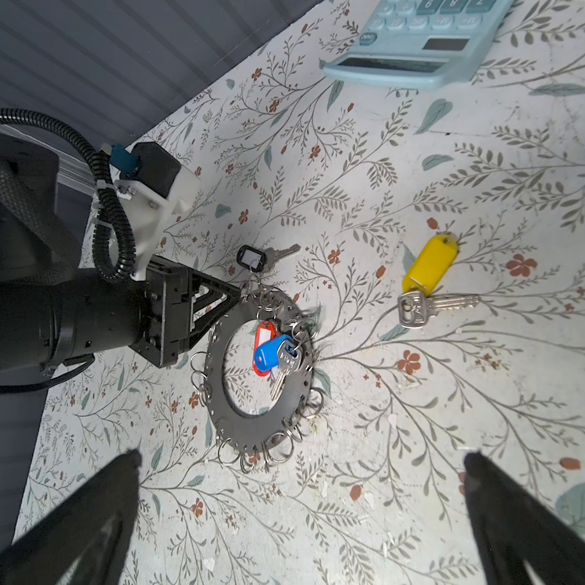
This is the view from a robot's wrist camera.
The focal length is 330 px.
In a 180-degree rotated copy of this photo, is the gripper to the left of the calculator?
no
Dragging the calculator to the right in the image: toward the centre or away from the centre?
away from the centre
